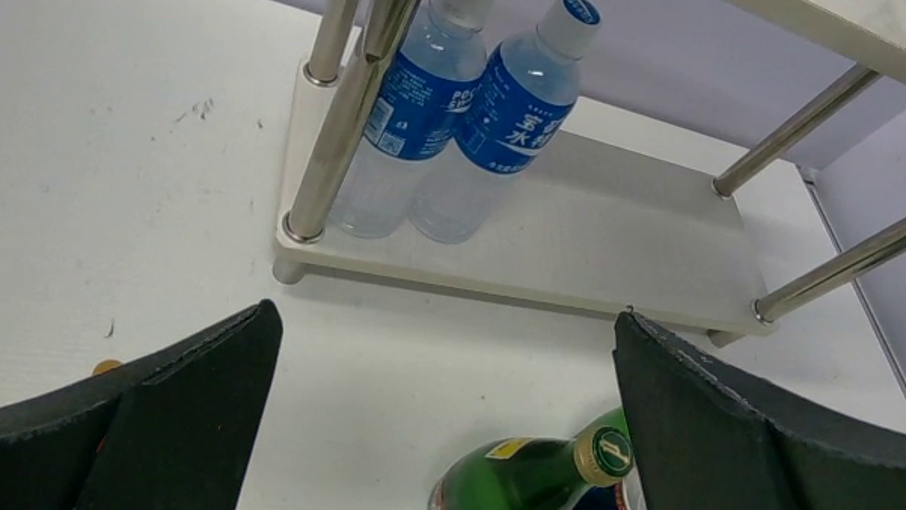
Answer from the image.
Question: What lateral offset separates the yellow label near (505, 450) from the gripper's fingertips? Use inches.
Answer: 1.1 to the right

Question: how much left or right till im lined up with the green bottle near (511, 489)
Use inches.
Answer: 1.2 to the right

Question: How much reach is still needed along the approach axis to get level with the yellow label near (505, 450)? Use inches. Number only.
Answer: 2.1

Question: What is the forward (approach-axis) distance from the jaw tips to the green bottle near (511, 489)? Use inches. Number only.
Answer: 1.1

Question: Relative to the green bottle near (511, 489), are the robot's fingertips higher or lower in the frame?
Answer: higher

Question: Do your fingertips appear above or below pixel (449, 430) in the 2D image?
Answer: above

